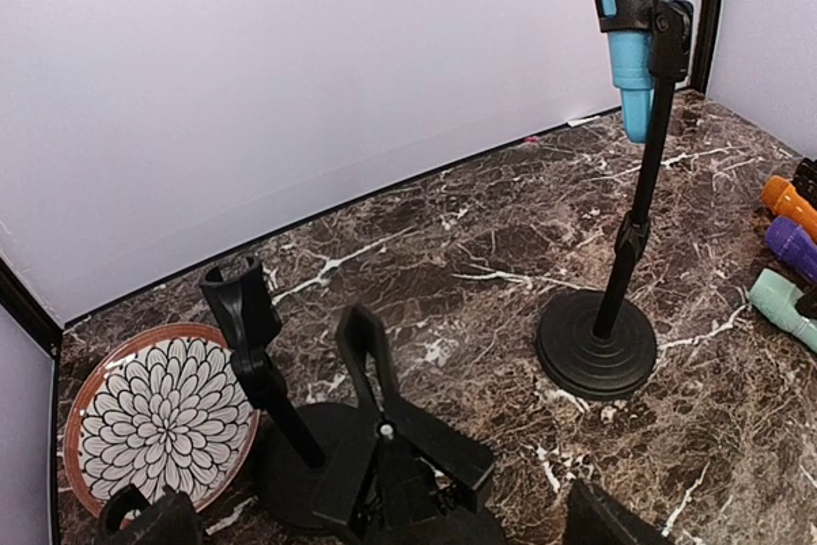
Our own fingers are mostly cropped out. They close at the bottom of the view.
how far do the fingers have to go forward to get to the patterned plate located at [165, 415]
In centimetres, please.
24.1cm
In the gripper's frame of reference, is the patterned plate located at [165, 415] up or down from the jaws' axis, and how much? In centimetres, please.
down 19.2cm
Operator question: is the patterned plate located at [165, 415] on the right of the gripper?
no
